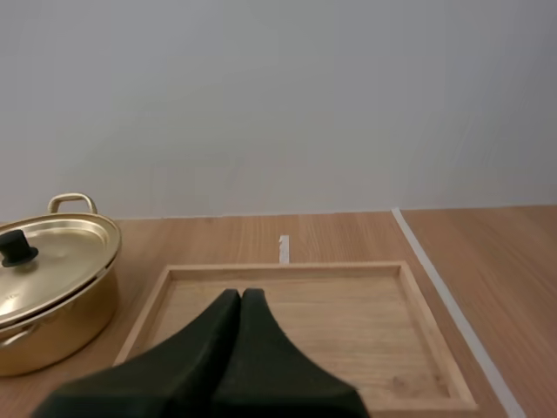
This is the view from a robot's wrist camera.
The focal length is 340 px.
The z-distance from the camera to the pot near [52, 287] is 26.9 centimetres.
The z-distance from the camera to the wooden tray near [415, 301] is 31.2 centimetres.
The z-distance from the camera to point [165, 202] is 50.1 centimetres.
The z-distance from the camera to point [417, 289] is 32.2 centimetres.
